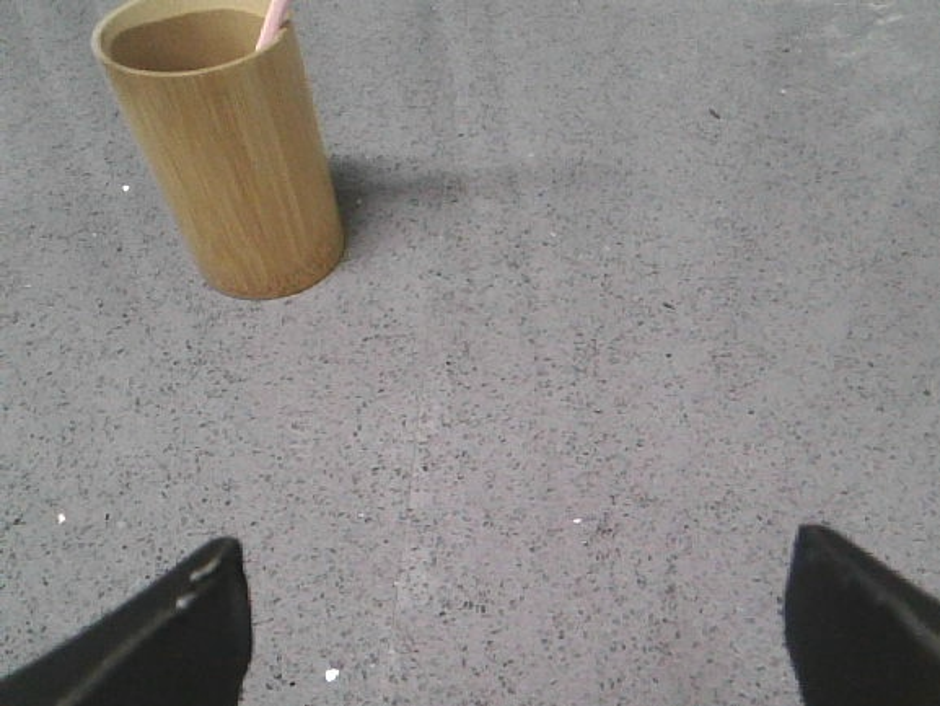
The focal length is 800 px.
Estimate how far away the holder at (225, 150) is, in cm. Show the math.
Real size: about 7.6 cm
Edges: (148, 162), (317, 121)
Size in pixels = sqrt((317 - 148)^2 + (162 - 121)^2) = 174 px
Distance = focal length * real size / size in pixels = 800 * 7.6 / 174 = 34.9 cm
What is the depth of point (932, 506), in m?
0.34
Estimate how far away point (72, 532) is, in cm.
33.7
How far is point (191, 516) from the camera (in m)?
0.34
